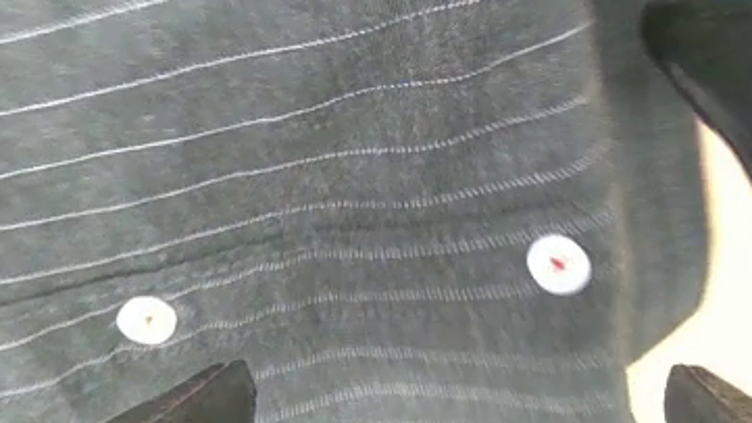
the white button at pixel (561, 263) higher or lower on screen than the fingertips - Higher
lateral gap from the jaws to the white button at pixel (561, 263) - Right: 2.3cm
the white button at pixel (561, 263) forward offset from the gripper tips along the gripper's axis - 4.4cm
